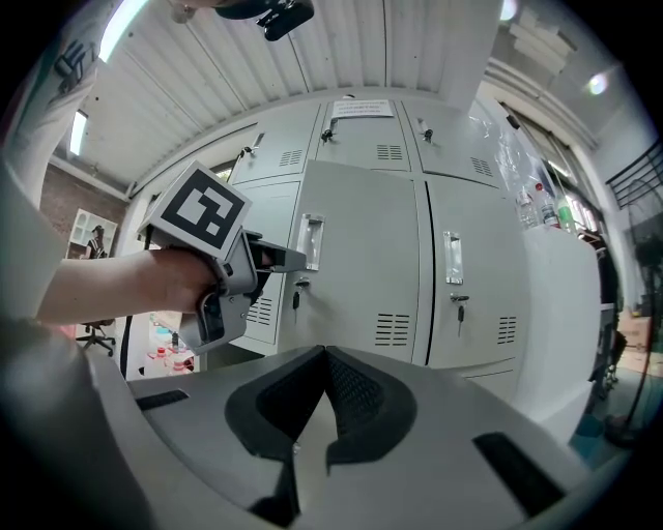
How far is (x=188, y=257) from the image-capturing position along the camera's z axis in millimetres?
111

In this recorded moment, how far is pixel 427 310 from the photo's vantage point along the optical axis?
26.6cm

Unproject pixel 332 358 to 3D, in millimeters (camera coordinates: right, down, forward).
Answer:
(3, 59, 96)

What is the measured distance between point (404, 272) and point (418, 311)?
0.079m

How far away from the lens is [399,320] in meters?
0.273

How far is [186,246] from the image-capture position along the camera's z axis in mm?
110

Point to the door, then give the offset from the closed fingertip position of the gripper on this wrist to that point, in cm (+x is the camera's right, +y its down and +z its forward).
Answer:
(363, 259), offset (7.7, -7.4, 19.8)

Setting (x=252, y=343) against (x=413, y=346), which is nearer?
(x=413, y=346)

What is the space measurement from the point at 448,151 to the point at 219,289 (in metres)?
0.598

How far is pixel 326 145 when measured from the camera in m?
0.394

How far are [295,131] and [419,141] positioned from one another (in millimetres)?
403

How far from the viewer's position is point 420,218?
0.299 m

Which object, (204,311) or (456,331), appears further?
(456,331)

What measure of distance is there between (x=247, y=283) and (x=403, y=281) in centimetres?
26.8

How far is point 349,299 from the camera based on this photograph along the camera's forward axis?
0.967ft

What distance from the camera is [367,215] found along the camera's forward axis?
1.047ft

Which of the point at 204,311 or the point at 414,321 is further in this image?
the point at 414,321

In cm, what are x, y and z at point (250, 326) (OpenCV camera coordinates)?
(-18.1, 13.3, 33.3)
